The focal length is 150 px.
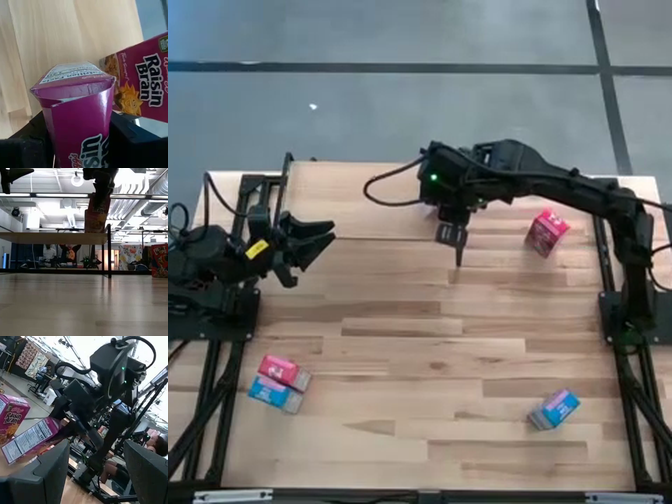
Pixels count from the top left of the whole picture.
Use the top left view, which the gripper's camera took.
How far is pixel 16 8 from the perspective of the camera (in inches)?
7.19

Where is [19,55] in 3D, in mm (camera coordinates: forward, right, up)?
(183, -82, 37)

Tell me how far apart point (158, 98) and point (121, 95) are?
0.053m

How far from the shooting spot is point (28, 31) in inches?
7.39

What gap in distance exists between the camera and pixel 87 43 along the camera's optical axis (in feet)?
0.717

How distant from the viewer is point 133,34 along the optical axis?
248mm

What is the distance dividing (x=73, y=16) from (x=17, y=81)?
0.187m

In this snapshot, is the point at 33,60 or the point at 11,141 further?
the point at 33,60

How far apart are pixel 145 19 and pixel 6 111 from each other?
1.619 metres

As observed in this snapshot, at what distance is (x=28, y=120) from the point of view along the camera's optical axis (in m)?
0.321

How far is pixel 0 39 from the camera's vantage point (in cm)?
30.3

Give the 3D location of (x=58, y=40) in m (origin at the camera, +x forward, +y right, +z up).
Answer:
(0.203, -0.034, 0.059)

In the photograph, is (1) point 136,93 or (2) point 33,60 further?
(2) point 33,60

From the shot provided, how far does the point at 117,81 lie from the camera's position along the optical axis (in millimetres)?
190

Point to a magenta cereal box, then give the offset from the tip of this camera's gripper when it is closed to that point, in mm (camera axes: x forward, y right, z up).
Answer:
(73,116), offset (-50, 1, 6)

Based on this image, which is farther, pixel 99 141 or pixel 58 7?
pixel 58 7

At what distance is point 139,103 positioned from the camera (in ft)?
0.532

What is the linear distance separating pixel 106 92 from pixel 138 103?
0.367 feet
